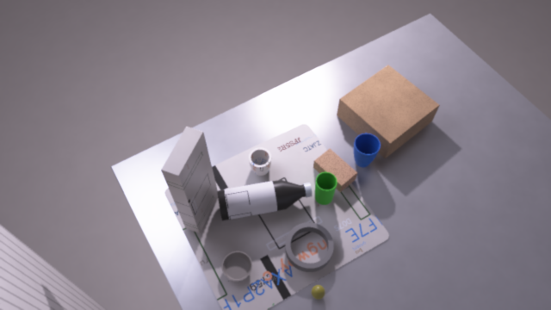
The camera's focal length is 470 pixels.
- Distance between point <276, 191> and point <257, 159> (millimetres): 126 mm
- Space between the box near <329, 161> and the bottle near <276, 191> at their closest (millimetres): 48 mm
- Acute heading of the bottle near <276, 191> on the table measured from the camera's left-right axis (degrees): 11 degrees
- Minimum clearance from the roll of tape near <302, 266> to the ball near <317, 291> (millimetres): 30 mm
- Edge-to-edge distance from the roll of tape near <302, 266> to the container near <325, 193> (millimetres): 55 mm
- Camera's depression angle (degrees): 58 degrees
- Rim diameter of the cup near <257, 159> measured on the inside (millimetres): 40 mm
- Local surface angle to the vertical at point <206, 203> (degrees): 0 degrees
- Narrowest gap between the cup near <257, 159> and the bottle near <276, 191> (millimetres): 33 mm
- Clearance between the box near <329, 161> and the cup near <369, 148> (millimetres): 22 mm
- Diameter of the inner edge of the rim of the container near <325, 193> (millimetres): 40 mm
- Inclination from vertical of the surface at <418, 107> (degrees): 90 degrees
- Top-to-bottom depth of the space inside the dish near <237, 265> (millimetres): 13 mm
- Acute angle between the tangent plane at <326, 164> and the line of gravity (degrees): 89 degrees
